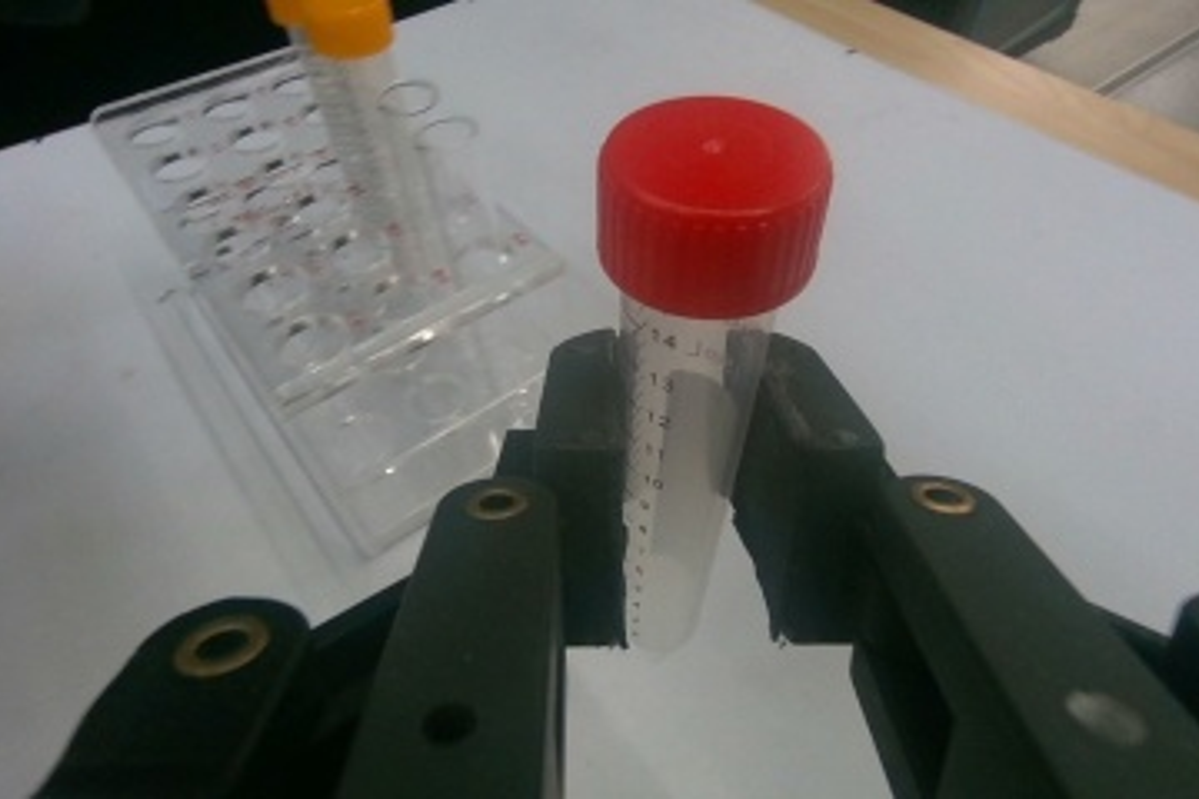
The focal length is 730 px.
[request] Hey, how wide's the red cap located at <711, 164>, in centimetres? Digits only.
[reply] 1.7
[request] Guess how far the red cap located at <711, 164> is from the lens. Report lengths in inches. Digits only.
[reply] 2.1
